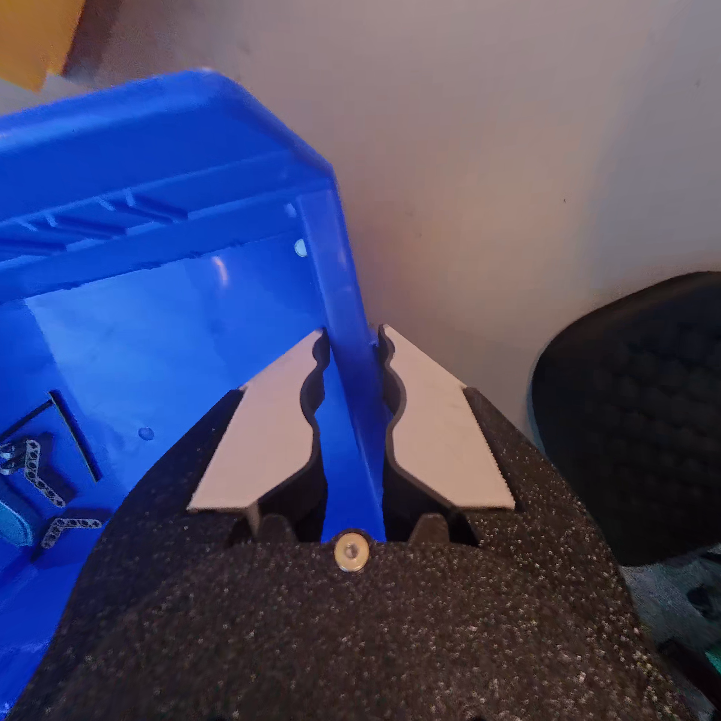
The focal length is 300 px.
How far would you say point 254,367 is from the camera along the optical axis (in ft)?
0.574

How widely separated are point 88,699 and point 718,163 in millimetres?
264

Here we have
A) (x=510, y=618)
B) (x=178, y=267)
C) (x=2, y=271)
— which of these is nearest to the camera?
(x=510, y=618)

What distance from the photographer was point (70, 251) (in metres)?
0.109

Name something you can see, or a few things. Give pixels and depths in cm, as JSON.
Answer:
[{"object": "blue bin", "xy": [156, 163], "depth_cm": 7.0}]

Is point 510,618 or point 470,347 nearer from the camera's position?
point 510,618

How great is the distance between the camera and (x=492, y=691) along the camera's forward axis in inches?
1.52

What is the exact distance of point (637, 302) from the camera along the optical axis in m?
0.154

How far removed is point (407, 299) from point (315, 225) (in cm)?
7.4

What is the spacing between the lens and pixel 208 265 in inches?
6.15

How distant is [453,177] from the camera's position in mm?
146

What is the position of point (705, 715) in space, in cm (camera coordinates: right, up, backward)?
(138.5, -142.6, -121.3)

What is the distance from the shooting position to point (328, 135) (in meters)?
0.141

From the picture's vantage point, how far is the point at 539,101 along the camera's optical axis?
13.6cm

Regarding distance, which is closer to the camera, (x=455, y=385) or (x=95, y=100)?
(x=95, y=100)

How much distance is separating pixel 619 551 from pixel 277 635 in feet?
0.828

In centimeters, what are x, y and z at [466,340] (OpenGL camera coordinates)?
(6.0, 1.1, -17.1)

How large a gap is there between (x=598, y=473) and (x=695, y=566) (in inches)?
63.02
